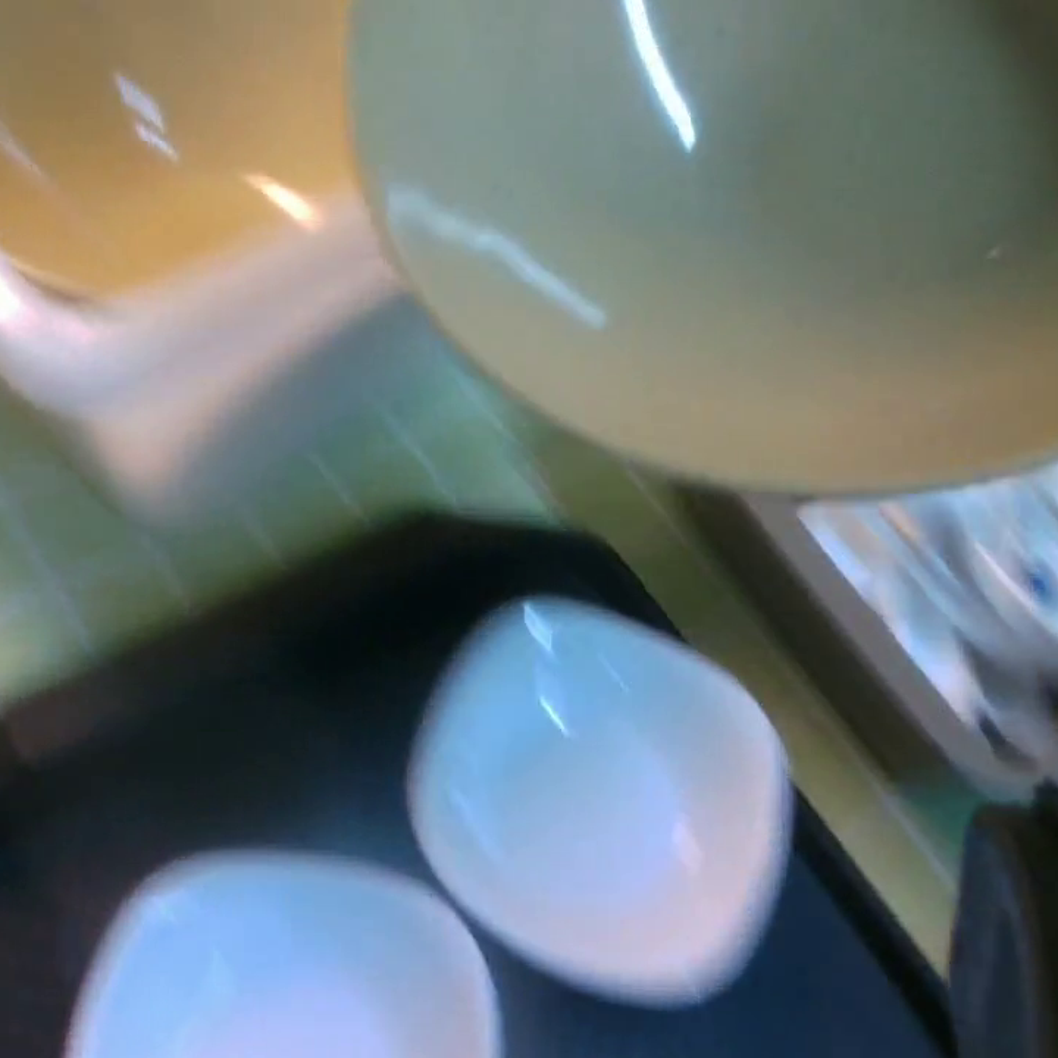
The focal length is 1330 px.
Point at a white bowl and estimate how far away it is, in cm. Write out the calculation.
Pixel: (278, 952)
Edges: (97, 955), (481, 955)
Span in pixels = 481 - 97 = 384 px
True span ≈ 12.1 cm
Depth = focal length * true span / span in pixels = 1330 * 12.1 / 384 = 41.9 cm
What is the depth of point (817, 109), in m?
0.30
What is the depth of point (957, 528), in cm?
50.0
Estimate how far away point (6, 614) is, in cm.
50.4
